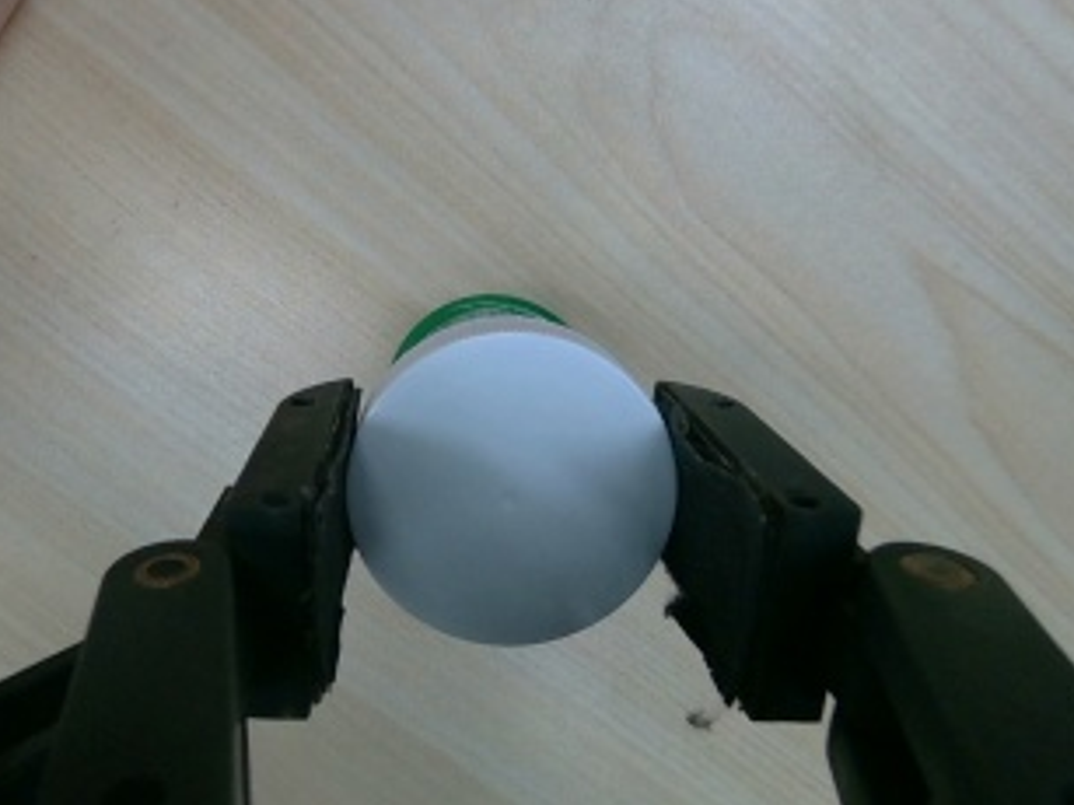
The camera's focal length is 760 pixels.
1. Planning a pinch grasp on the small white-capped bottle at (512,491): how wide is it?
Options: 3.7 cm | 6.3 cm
3.7 cm
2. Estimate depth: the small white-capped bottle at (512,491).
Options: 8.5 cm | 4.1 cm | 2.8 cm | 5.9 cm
8.5 cm
